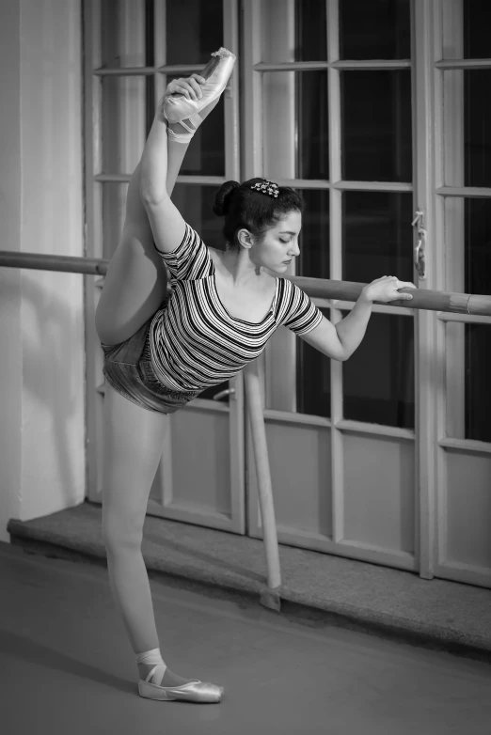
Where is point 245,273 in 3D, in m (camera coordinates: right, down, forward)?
(0.00, -0.22, 2.56)

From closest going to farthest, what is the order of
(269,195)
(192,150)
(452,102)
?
1. (269,195)
2. (452,102)
3. (192,150)

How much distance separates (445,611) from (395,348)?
0.84 metres

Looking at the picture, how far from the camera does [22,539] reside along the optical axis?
4.02 metres

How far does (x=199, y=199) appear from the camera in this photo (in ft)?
12.8

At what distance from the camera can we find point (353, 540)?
3652 millimetres

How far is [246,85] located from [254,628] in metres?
1.74

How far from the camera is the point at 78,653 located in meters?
3.13

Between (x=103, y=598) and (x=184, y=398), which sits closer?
(x=184, y=398)

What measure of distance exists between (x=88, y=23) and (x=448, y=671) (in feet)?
8.33

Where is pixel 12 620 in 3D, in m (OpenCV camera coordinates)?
(-0.71, 0.77, 3.37)

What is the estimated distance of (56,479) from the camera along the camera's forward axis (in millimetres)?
4152

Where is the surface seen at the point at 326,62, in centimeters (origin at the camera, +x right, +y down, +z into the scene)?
(25, -95, 347)

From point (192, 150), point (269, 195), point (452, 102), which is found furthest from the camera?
point (192, 150)

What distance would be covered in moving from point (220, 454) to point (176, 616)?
2.34 ft

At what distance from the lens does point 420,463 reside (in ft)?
11.2

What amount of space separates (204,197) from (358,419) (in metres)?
0.96

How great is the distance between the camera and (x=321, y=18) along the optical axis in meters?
3.50

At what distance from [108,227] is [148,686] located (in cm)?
185

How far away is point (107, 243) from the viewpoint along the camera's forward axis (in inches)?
161

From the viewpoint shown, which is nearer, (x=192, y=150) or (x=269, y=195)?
(x=269, y=195)

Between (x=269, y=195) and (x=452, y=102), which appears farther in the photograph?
(x=452, y=102)

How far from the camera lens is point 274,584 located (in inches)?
133
